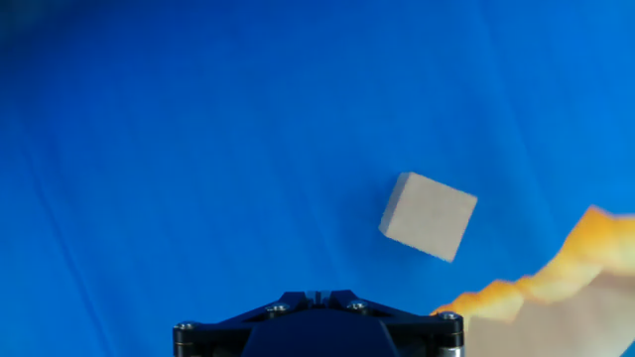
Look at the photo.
Along the viewing direction, how far away is the spot at pixel (316, 90)?
(A) 9.8 inches
(B) 17.2 inches
B
What distance is the spot at pixel (98, 27) from the camera at?
(A) 8.5 inches
(B) 17.8 inches
(C) 37.4 inches
B
For my depth test, please say which of the spot at pixel (184, 317) and the spot at pixel (409, 205) is the farther object.
(A) the spot at pixel (409, 205)
(B) the spot at pixel (184, 317)
B
Is distance camera to the spot at pixel (56, 83) smaller than 30 inches?
(A) Yes
(B) No
A
What distance separates the spot at pixel (499, 111) from the camera?
(A) 139.8 inches
(B) 34.0 inches
(C) 69.0 inches
(D) 16.8 inches
D
